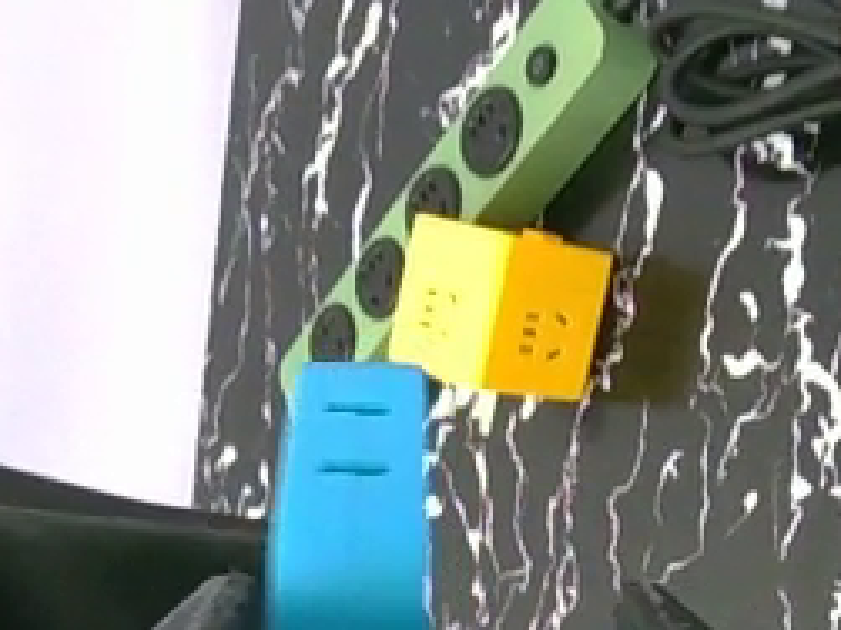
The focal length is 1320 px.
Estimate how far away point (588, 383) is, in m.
0.519
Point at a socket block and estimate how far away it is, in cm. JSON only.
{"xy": [574, 75], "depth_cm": 49.3}
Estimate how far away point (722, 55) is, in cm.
46.2
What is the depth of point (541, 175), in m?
0.525
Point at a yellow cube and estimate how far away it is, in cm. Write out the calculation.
Pixel: (497, 309)
Edge pixels: (403, 291), (597, 328)
Span in the image = √((597 − 403)² + (328 − 291)²) = 197 px
True span ≈ 7.7 cm
Distance = focal length × true span / span in the image = 1320 × 7.7 / 197 = 51.6 cm
